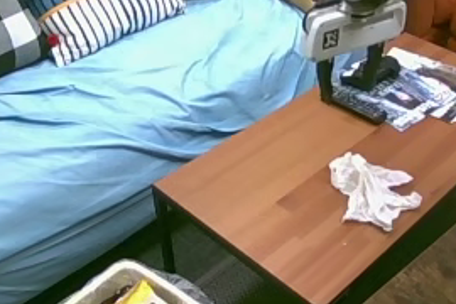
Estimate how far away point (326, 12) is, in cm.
105.9
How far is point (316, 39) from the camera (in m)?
1.055
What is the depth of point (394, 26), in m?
1.142
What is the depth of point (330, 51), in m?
1.084
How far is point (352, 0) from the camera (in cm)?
91.6
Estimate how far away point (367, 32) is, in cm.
111.3
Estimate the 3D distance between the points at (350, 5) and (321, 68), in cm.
21.5
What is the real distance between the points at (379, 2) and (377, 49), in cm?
25.8
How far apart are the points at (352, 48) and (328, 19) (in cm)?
8.3
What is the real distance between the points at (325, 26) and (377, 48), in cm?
14.5
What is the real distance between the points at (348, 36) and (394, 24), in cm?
9.9
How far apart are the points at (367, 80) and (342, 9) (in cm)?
18.0
